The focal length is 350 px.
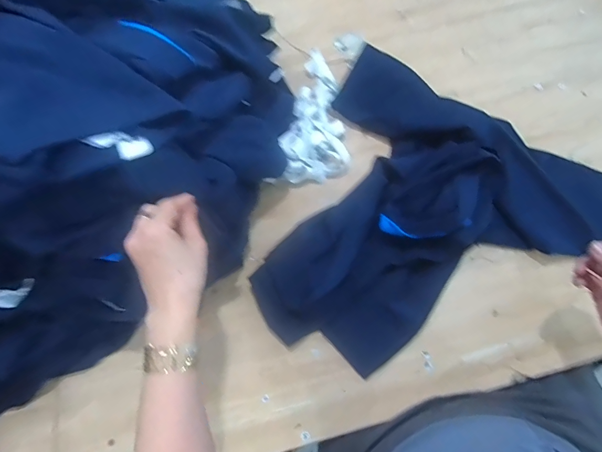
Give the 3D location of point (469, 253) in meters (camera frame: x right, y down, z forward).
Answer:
(0.269, 0.043, 0.535)

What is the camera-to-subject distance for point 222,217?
0.49 metres

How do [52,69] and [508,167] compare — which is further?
[508,167]

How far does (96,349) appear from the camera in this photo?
56.8 centimetres

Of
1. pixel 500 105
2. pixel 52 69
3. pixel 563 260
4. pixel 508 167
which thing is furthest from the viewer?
pixel 500 105

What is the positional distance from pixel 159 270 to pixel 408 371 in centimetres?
35.6

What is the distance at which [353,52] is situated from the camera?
2.376 ft

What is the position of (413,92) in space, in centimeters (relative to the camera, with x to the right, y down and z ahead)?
(20.3, -23.8, 61.1)

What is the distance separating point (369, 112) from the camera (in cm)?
64.1

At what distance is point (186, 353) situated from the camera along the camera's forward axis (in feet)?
1.18

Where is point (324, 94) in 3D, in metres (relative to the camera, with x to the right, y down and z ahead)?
(0.048, -0.251, 0.676)

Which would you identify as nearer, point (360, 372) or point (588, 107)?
point (360, 372)

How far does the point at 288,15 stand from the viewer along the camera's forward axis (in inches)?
30.92

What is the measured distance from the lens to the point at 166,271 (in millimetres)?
365

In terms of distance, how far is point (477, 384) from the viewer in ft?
1.53

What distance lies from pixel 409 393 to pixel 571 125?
0.54m

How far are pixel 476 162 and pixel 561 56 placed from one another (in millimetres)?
338

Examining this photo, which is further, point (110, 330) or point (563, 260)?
point (110, 330)

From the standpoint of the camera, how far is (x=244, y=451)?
0.48 meters

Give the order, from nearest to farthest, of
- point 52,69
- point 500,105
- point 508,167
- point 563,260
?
1. point 52,69
2. point 563,260
3. point 508,167
4. point 500,105

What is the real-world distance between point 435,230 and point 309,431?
332 mm

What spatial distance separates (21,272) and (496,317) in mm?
627

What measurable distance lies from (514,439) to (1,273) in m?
0.61
